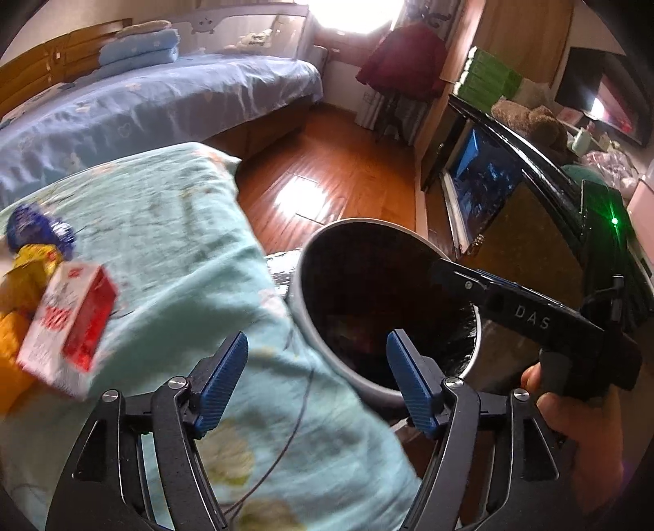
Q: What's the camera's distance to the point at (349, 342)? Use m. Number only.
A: 0.345
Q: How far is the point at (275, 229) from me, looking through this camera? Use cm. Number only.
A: 92.4
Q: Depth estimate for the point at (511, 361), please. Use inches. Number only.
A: 11.7
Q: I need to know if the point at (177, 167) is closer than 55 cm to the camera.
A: yes
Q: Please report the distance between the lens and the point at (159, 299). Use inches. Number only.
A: 5.5
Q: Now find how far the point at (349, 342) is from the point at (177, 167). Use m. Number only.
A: 0.321
